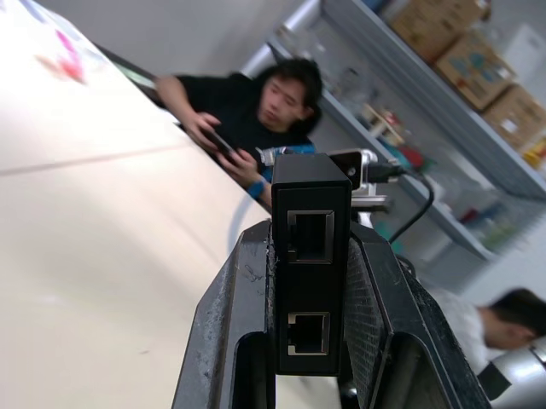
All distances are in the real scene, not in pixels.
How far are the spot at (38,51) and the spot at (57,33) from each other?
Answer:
Straight-line distance, the spot at (38,51) to the spot at (57,33): 12.2 cm.
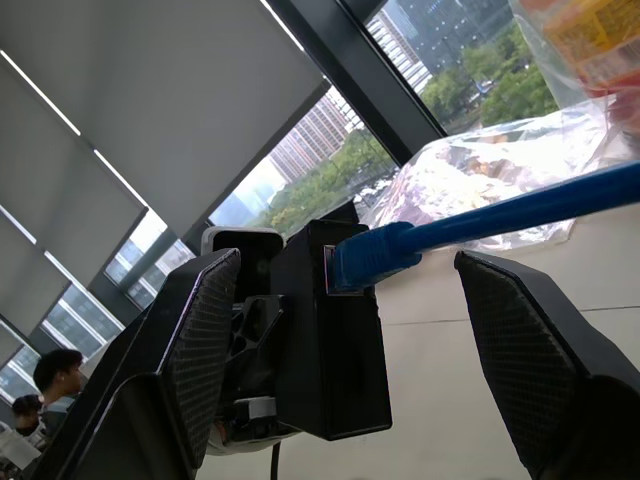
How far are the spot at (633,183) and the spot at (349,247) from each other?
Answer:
Straight-line distance, the spot at (633,183) to the spot at (349,247): 6.3 cm.
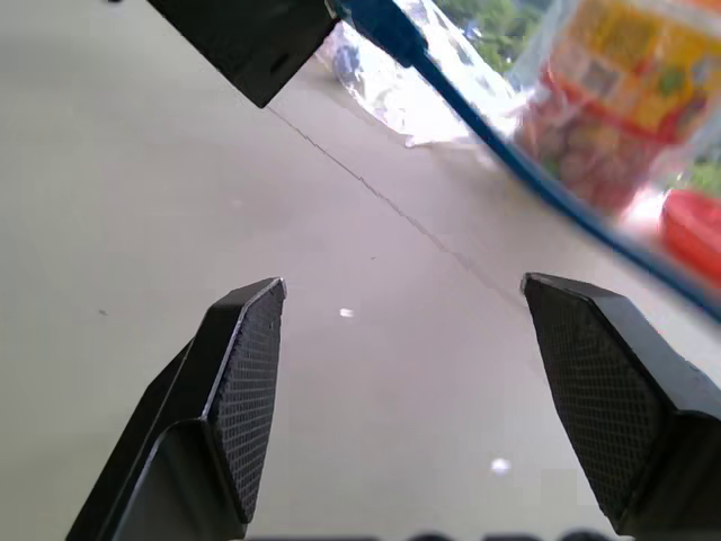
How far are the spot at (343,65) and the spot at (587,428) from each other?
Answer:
Straight-line distance, the spot at (343,65) to the spot at (587,428): 42.6 cm.
